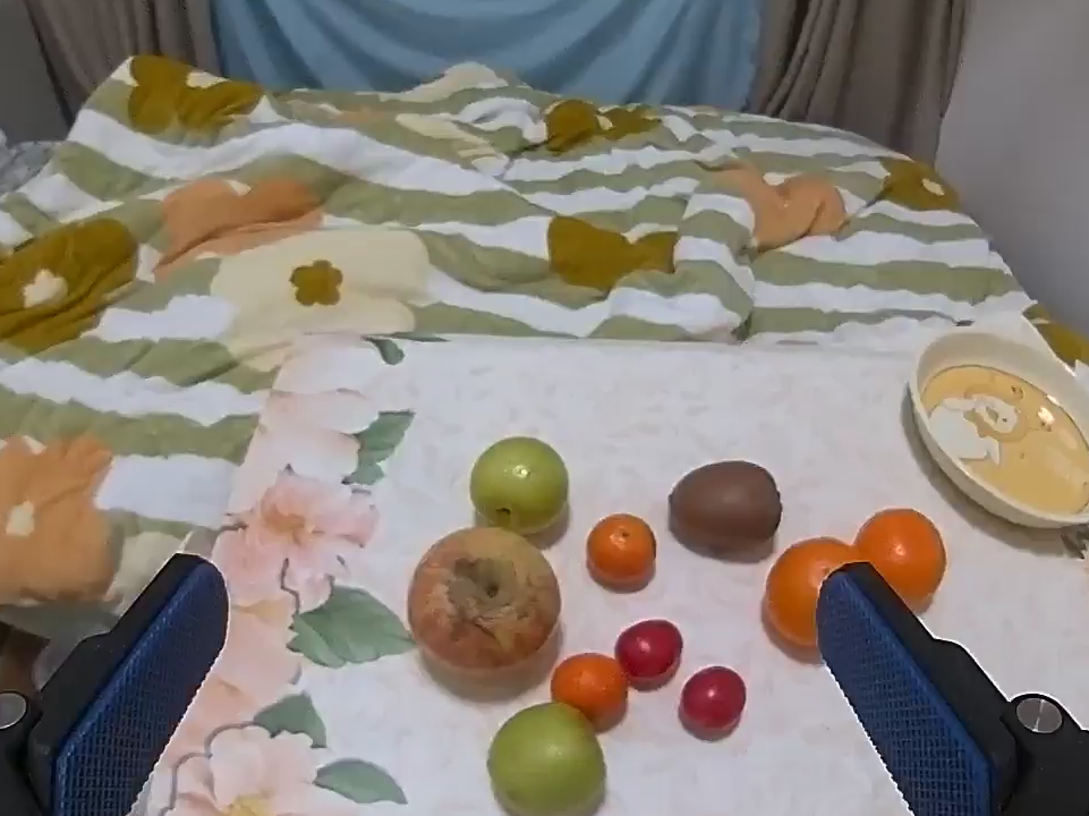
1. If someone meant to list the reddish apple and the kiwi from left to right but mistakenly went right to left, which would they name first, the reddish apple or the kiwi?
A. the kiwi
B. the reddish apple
A. the kiwi
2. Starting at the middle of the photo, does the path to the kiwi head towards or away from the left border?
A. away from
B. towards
A. away from
